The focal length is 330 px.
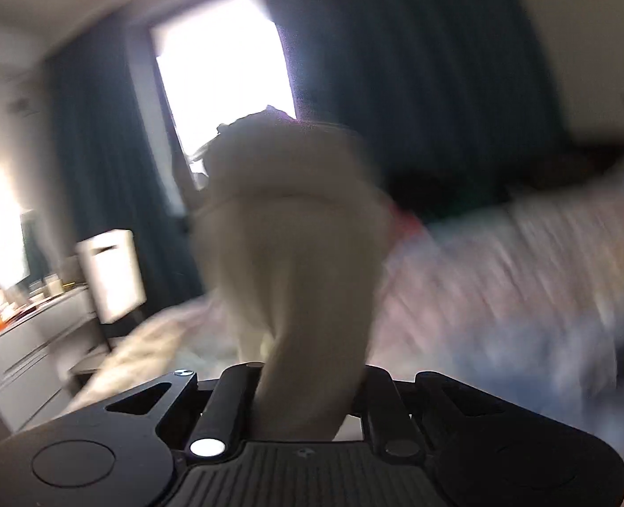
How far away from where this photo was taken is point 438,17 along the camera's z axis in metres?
1.252

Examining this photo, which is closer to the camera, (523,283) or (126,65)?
(523,283)

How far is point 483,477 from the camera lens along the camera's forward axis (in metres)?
0.045

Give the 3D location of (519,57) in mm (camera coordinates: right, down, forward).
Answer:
(1054, -1019, 1213)

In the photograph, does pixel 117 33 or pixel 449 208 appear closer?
pixel 449 208

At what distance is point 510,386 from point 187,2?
2332mm

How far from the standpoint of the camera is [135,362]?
551 mm

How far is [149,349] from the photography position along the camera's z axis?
1.900 feet

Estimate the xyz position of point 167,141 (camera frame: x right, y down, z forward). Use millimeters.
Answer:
(-861, -688, 1781)

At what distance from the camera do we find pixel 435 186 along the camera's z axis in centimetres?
127.3

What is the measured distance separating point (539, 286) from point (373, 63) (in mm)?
1383

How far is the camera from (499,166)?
4.627 ft

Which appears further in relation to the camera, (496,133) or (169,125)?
(169,125)

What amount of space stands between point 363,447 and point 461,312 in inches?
16.47

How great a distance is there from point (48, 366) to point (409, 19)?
228.6 cm

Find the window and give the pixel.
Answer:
(219, 74)

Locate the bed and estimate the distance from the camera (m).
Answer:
[503,265], 0.500 m

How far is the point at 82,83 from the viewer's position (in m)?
1.571

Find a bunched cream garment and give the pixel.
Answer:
(299, 247)

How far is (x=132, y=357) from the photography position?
1.875ft
